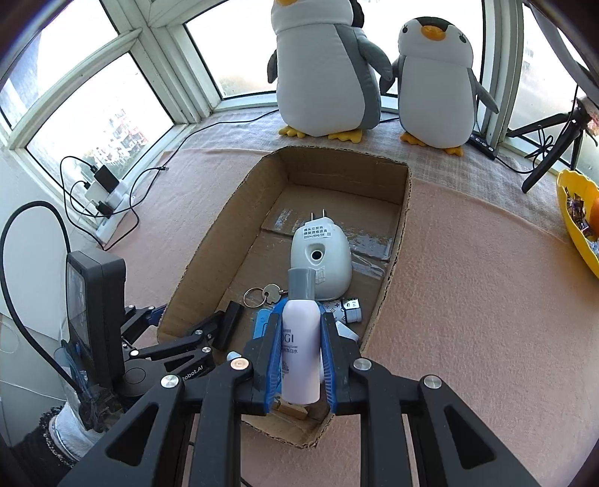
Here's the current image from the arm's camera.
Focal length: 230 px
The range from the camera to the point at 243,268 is 259 mm.
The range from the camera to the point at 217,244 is 228 mm.
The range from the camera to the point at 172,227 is 336 mm.
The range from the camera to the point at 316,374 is 113 mm.
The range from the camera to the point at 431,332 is 182 mm.
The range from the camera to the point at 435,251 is 216 mm.
